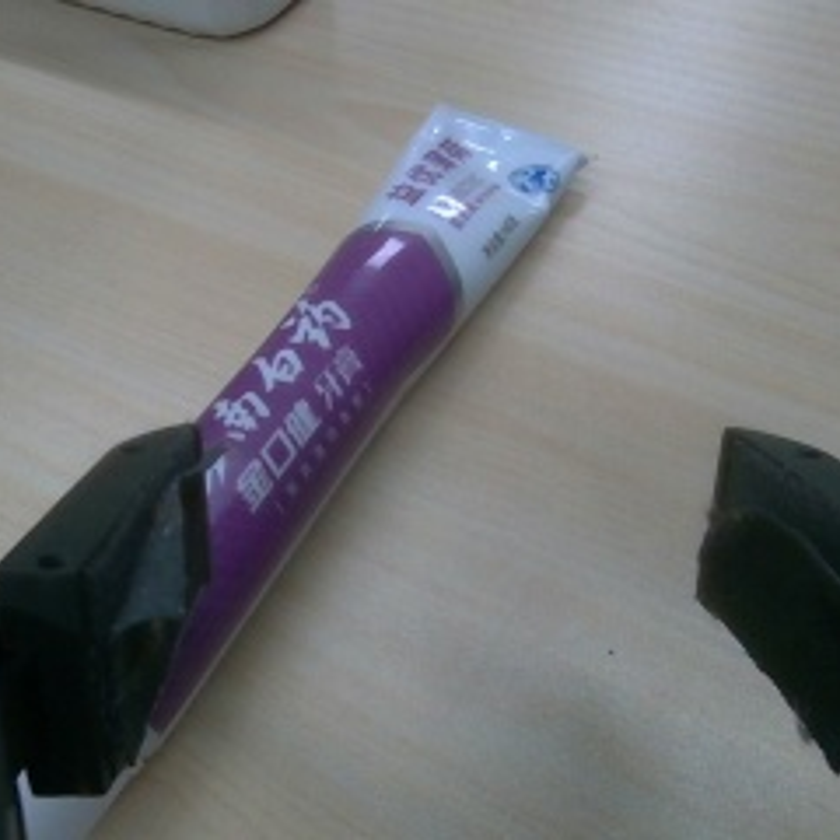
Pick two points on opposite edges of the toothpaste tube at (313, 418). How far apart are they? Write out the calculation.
Real size ~ 2.7 cm
Endpoints: (244, 368), (360, 453)
Apparent size = sqrt((360 - 244)**2 + (453 - 368)**2) = 144 px
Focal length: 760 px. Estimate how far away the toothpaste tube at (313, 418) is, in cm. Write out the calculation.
Distance = focal length * real size / apparent size = 760 * 2.7 / 144 = 14.2 cm
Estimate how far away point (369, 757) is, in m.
0.13
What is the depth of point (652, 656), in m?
0.14
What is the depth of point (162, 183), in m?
0.22
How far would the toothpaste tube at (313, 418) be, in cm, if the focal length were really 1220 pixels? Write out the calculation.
Distance = focal length * real size / apparent size = 1220 * 2.7 / 144 = 22.9 cm
